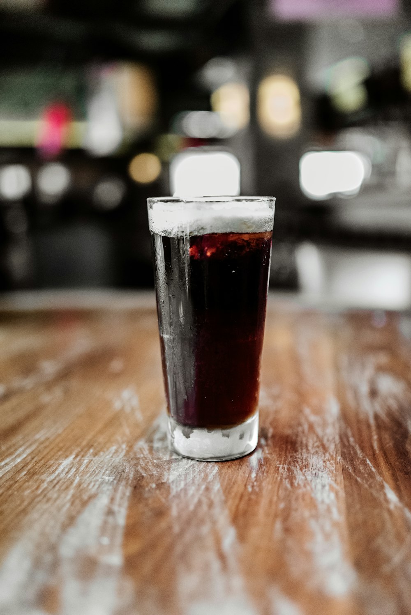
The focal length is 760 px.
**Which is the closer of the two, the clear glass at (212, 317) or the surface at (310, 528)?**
the surface at (310, 528)

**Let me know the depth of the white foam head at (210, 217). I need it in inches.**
16.9 inches

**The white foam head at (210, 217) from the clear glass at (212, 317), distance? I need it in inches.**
2.3 inches

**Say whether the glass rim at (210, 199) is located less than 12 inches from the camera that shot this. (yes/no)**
no

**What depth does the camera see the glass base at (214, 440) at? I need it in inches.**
17.2 inches

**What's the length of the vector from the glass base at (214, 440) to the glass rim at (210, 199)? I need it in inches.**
5.4 inches

